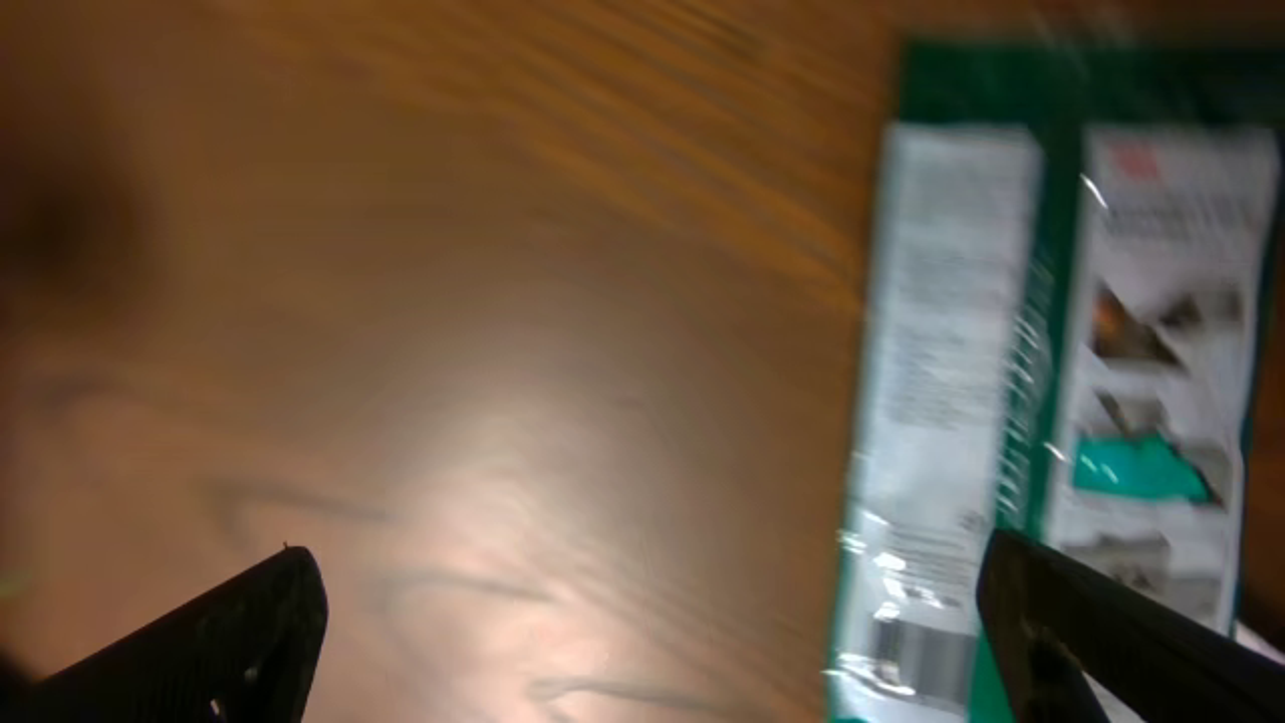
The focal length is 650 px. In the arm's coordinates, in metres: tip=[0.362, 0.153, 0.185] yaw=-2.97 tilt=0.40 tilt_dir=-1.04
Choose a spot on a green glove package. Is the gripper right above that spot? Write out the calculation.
Green glove package: at (1081, 173)
Going straight down, the gripper lands at: (705, 416)
Error right in the image ≈ 0.143 m
Error up in the image ≈ 0.097 m
Image right, in the arm's axes = (cos(yaw), sin(yaw)) = (cos(-2.97), sin(-2.97)) = (-0.985, -0.171)
Image up, in the arm's axes = (-sin(yaw), cos(yaw)) = (0.171, -0.985)
Move = error right · image right + error up · image up = 0.143 · (-0.985, -0.171) + 0.097 · (0.171, -0.985) = (-0.124, -0.120) m
Goal = tip + move = (0.362, 0.153) + (-0.124, -0.120) = (0.238, 0.033) m
Distance to move = √((-0.124)² + (-0.120)²) = 0.173 m
Lined up (within 0.02 m)? 0.173 ≥ 0.02, so no
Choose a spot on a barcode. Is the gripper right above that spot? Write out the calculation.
Barcode: at (920, 653)
Going straight down, the gripper lands at: (705, 416)
Error right in the image ≈ 0.087 m
Error up in the image ≈ -0.089 m
Image right, in the arm's axes = (cos(yaw), sin(yaw)) = (cos(-2.97), sin(-2.97)) = (-0.985, -0.171)
Image up, in the arm's axes = (-sin(yaw), cos(yaw)) = (0.171, -0.985)
Move = error right · image right + error up · image up = 0.087 · (-0.985, -0.171) + (-0.089) · (0.171, -0.985) = (-0.101, 0.073) m
Goal = tip + move = (0.362, 0.153) + (-0.101, 0.073) = (0.261, 0.226) m
Distance to move = √((-0.101)² + 0.073²) = 0.125 m
Lined up (within 0.02 m)? 0.125 ≥ 0.02, so no
